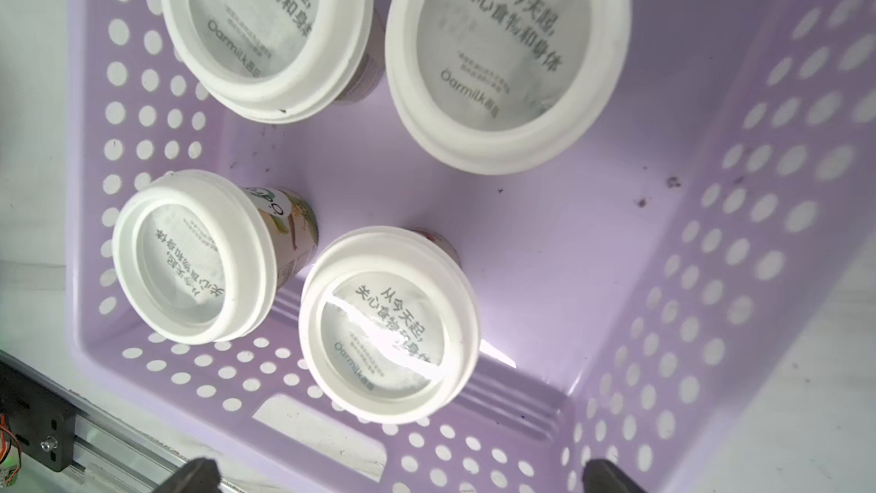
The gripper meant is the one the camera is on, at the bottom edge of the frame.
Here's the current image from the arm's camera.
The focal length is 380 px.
wrist view, fingers at the basket at column 724, row 217, up or down? Use a full sentence.
Answer:
Judging by the wrist camera, the tool tip reaches alignment with the basket at column 724, row 217 by moving up.
What's the lateral misalignment of the basket at column 724, row 217 relative to the jaws? Use a full sentence.
Answer:
The left/right gap between the gripper fingers and the basket at column 724, row 217 measures 11.9 cm right.
Along the approach direction, how far must the gripper still advance to reach the basket at column 724, row 217? Use a full sentence.
Answer:
Along where the gripper points, the separation between its tips and the basket at column 724, row 217 is 7.1 cm.
